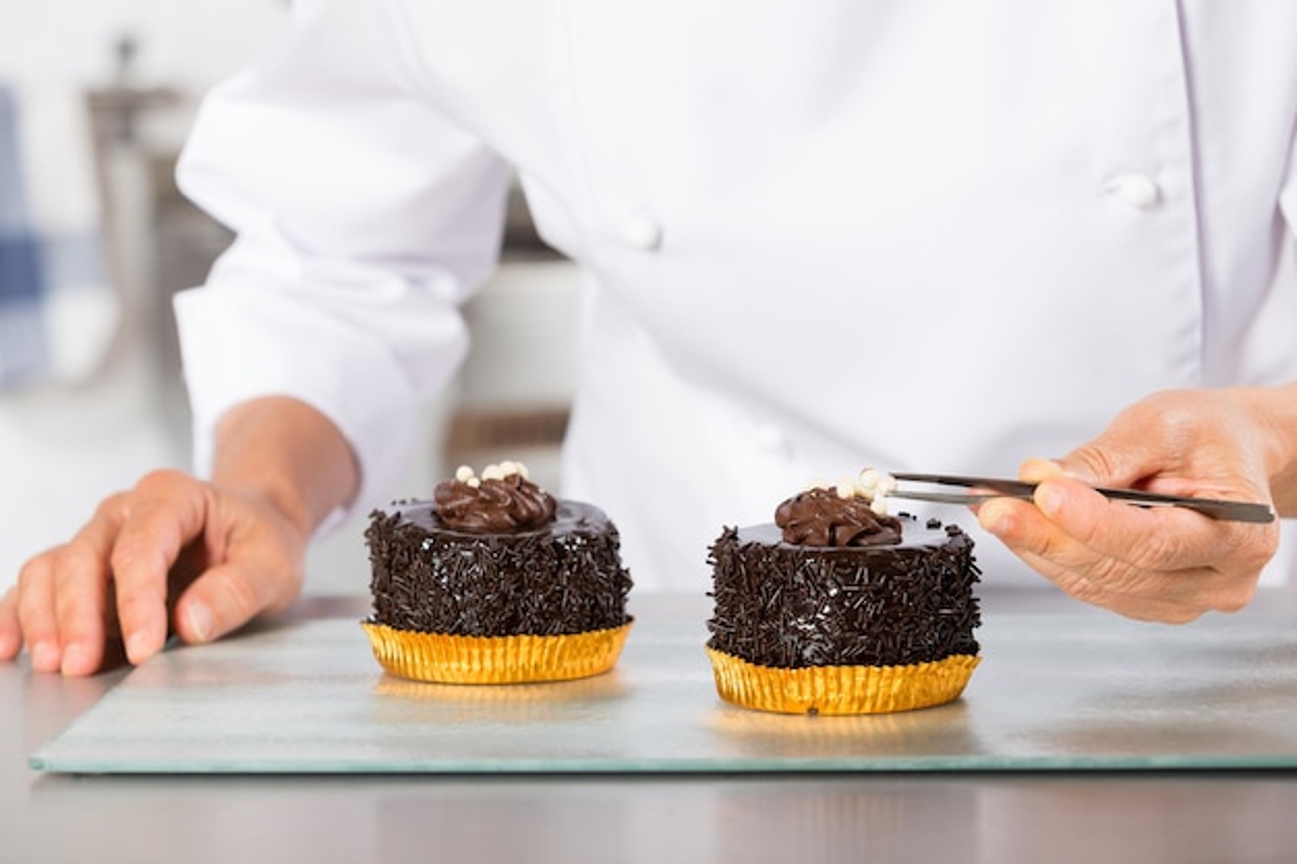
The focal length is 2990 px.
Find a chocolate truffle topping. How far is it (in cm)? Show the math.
Location: (833, 521)
Opposite edges: (775, 514), (900, 529)
Size in pixels = sqrt((900 - 775)^2 + (529 - 514)^2) = 126 px
True size: about 3.9 cm
Distance = focal length * true size / size in pixels = 2990 * 3.9 / 126 = 92.5 cm
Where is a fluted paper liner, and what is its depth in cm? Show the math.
Location: (494, 655)
Opposite edges: (373, 655), (618, 655)
Size in pixels = 618 - 373 = 245 px
True size: about 7.8 cm
Distance = focal length * true size / size in pixels = 2990 * 7.8 / 245 = 95.2 cm
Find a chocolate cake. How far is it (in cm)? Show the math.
Location: (842, 606)
Opposite edges: (715, 606), (976, 603)
Size in pixels = sqrt((976 - 715)^2 + (606 - 603)^2) = 261 px
True size: about 8.0 cm
Distance = focal length * true size / size in pixels = 2990 * 8.0 / 261 = 91.6 cm
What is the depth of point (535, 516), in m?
0.996
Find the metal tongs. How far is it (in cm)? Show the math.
Location: (1115, 494)
Opposite edges: (891, 490), (1273, 510)
Size in pixels = sqrt((1273 - 891)^2 + (510 - 490)^2) = 383 px
True size: about 11.3 cm
Distance = focal length * true size / size in pixels = 2990 * 11.3 / 383 = 88.2 cm
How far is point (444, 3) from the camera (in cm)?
115.7
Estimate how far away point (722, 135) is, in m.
1.112
